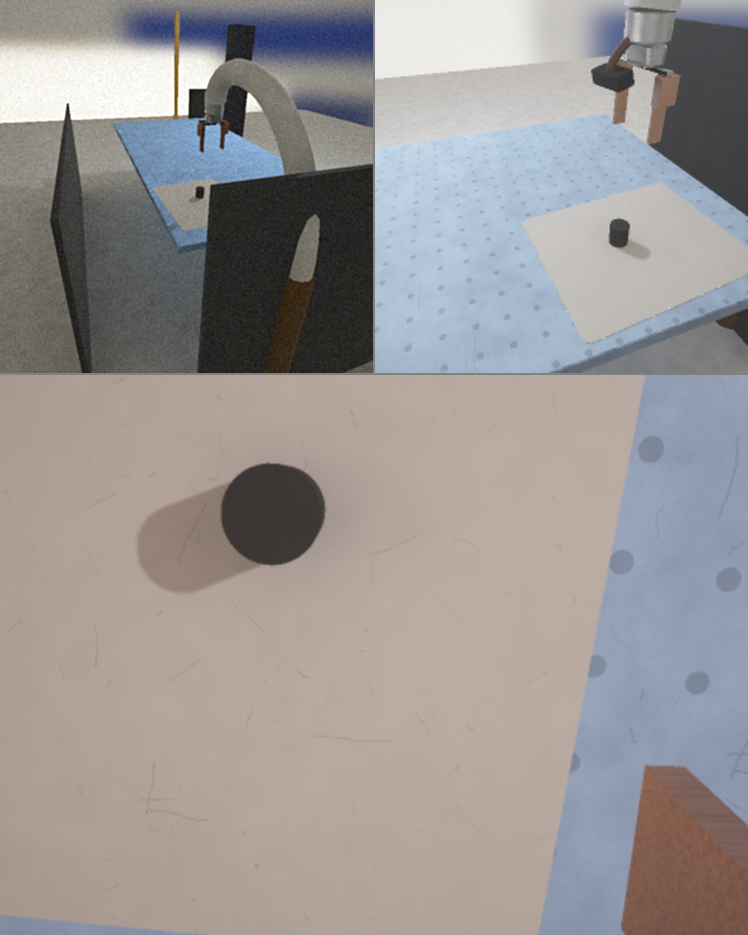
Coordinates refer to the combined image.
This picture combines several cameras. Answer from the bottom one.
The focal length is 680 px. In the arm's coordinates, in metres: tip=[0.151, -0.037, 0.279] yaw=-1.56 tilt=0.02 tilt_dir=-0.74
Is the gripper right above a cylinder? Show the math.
Cylinder: at (273, 513)
Where the gripper would land: (335, 586)
Gap right in the picture ≈ -0.023 m
Gap up in the picture ≈ 0.032 m
Picture right, in the arm's axes = (cos(yaw), sin(yaw)) = (cos(-1.56), sin(-1.56)) = (0.011, -1.000)
Picture up, in the arm's axes = (-sin(yaw), cos(yaw)) = (1.000, 0.011)
Move = gap right × picture right + gap up × picture up = -0.023 × (0.011, -1.000) + 0.032 × (1.000, 0.011) = (0.032, 0.023) m
New position = tip + move = (0.151, -0.037) + (0.032, 0.023) = (0.183, -0.014) m
Length of the move = √(0.032² + 0.023²) = 0.039 m
Lined up (within 0.02 m)? 0.039 ≥ 0.02, so no
